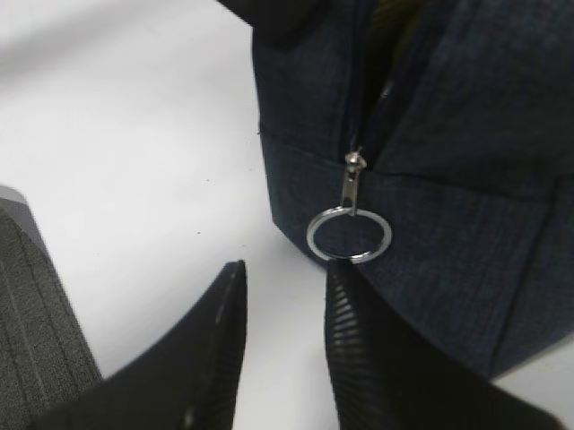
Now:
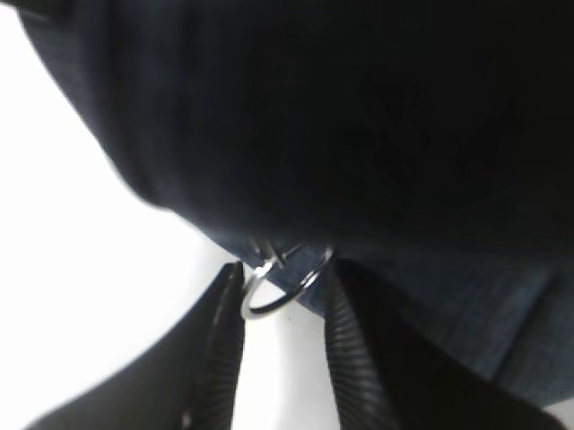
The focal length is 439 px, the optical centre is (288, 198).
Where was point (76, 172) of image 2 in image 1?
[178, 176]
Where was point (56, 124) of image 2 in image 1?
[164, 142]
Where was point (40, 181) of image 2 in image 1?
[148, 179]
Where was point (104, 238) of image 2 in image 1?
[197, 223]
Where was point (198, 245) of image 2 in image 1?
[272, 236]
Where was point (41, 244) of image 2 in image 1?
[146, 221]
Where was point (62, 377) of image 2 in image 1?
[157, 313]
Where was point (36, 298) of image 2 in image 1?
[139, 258]
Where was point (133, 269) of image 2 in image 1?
[219, 246]
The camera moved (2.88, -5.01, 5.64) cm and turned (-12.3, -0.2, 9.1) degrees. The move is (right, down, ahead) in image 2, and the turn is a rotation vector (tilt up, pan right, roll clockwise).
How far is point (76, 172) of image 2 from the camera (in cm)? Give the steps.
Same point in image 1: (178, 176)
Lens distortion: small
Without the rotation = (178, 176) rotated by (12.3, 0.2, -9.1) degrees = (167, 98)
Disparity in x = 167 - 76 = 91 px
Pixels from centre = 167 - 288 = -121 px
Depth = (focal length × move right - pixels from centre × move ahead) / disparity = (439 × 2.88 - (-121) × 5.64) / 91 = (1264.32 - (-682.44)) / 91 = 1946.76 / 91 = 21.4 cm
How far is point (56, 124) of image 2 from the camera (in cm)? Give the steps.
Same point in image 1: (164, 142)
Lens distortion: small
Without the rotation = (164, 142) rotated by (12.3, 0.2, -9.1) degrees = (144, 64)
Disparity in x = 144 - 56 = 88 px
Pixels from centre = 144 - 288 = -144 px
Depth = (focal length × move right - pixels from centre × move ahead) / disparity = (439 × 2.88 - (-144) × 5.64) / 88 = (1264.32 - (-812.16)) / 88 = 2076.48 / 88 = 23.6 cm
